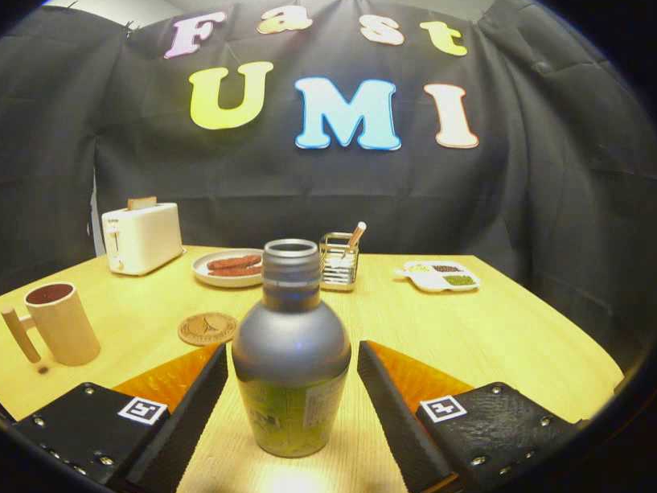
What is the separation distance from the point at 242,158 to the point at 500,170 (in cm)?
84.5

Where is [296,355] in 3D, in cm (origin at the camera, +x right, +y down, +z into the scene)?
(-1.2, 5.2, 10.1)

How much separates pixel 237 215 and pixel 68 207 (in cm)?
78.5

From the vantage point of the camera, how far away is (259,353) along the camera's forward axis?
0.334ft

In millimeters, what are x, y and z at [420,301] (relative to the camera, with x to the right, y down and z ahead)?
(159, 107, 423)

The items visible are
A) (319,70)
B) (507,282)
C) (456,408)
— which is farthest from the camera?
(319,70)

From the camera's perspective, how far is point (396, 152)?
72.4cm

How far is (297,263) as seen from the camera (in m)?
0.105

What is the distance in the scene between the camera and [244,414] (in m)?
0.191

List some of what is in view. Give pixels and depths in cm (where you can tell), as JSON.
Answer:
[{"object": "wire holder", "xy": [338, 260]}, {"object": "wooden counter", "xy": [495, 330], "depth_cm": 31.5}, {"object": "white toaster", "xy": [141, 237], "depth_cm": 48.9}, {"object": "bottle", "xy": [292, 363], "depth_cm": 9.9}, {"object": "cup", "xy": [61, 323]}, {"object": "round coaster", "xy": [207, 328], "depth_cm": 32.1}]

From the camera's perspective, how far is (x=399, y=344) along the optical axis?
0.309 metres

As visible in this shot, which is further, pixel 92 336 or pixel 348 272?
pixel 348 272

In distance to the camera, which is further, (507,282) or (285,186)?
(285,186)

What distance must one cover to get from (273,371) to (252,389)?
0.076 ft

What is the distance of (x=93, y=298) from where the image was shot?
360 millimetres

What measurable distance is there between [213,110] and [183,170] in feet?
0.878

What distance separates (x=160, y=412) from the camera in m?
0.058

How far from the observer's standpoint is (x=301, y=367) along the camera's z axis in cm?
10.0
